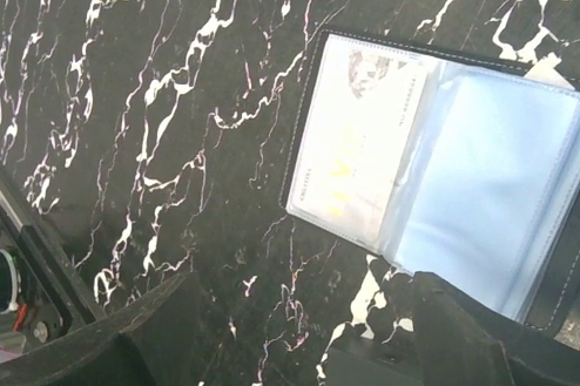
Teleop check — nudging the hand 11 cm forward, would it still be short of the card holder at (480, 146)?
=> No
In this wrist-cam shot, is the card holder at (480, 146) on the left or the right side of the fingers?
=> Right
